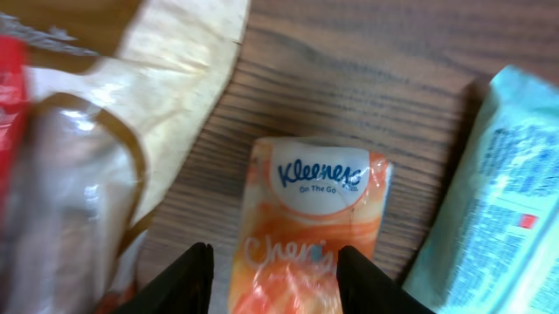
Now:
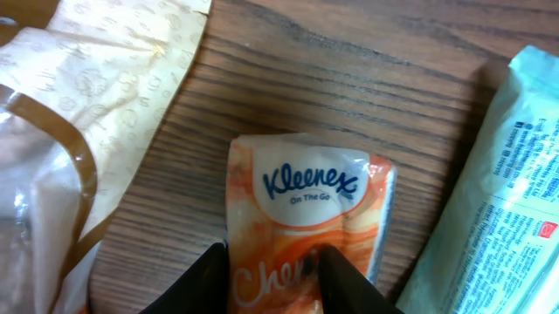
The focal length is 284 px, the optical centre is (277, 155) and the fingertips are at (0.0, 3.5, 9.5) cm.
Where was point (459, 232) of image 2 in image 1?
[452, 224]
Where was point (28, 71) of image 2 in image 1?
[106, 90]
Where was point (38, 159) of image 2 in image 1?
[106, 158]
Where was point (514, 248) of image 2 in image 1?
[497, 236]
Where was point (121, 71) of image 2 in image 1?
[173, 90]
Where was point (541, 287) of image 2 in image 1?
[525, 272]
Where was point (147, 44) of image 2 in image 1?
[192, 67]
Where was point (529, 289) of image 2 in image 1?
[515, 274]
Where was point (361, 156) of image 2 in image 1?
[363, 154]
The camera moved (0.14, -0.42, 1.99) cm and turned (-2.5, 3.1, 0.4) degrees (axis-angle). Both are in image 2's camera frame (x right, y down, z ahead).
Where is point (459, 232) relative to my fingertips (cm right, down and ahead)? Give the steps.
In image 1: (452, 224)
Lens distortion: small
With the camera's turn undone = (452, 224) rotated by (2.5, -3.1, -0.4) degrees = (430, 208)
Shift in x = 430 - 459 = -29 px
Pixels from centre = 430 - 277 = 153 px
Depth = (focal length · move right - pixels from centre · move ahead) / shift = (284 · 0.14 - 153 · 1.99) / (-29) = (39.76 - 304.47) / (-29) = -264.71 / (-29) = 9.1 cm
Right of the camera = (x - centre x) · depth / focal length = (459 - 277) · 9.1 / 284 = 5.8 cm
Down from the camera = (y - centre y) · depth / focal length = (232 - 155) · 9.1 / 284 = 2.5 cm
Offset = (right, down, depth) - fingertips = (5.8, 2.5, 9.1) - (0.0, 3.5, 9.5) = (5.8, -1.0, -0.4) cm
Between the fingers? no
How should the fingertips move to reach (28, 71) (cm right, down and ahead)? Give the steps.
In image 1: (106, 90)
Lens distortion: small
With the camera's turn undone = (106, 90) rotated by (2.5, -3.1, -0.4) degrees = (82, 76)
Shift in x = 82 - 28 = 54 px
Pixels from centre = 82 - 277 = -195 px
Depth = (focal length · move right - pixels from centre · move ahead) / shift = (284 · 0.14 - (-195) · 1.99) / 54 = (39.76 - (-388.05)) / 54 = 427.81 / 54 = 7.9 cm
Right of the camera = (x - centre x) · depth / focal length = (28 - 277) · 7.9 / 284 = -6.9 cm
Down from the camera = (y - centre y) · depth / focal length = (71 - 155) · 7.9 / 284 = -2.3 cm
Offset = (right, down, depth) - fingertips = (-6.9, -2.3, 7.9) - (0.0, 3.5, 9.5) = (-6.9, -5.8, -1.6) cm
Between the fingers? no
